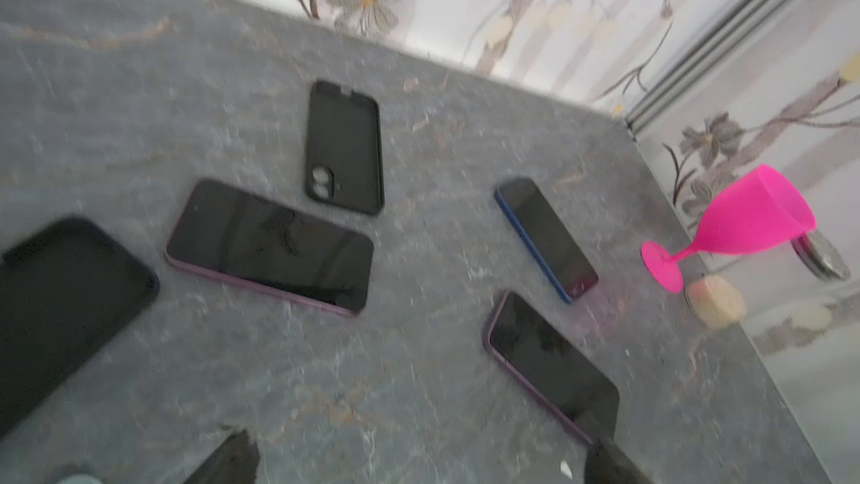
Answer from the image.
If the image were rotated 90 degrees counterclockwise, would the phone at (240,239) be above or below the pink goblet? Return JSON. -> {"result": "below"}
Suppose a radar at the camera lens pinged once. Would the echo off the phone arrive before the echo off the pink goblet? Return JSON. -> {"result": "yes"}
If you flipped this picture across its horizontal axis, on which side of the phone would the pink goblet be: left or right? Return JSON. -> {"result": "right"}
If a cord tied at the lens exactly reached the pink goblet, would it be too short for the phone? Return JSON. -> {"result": "no"}
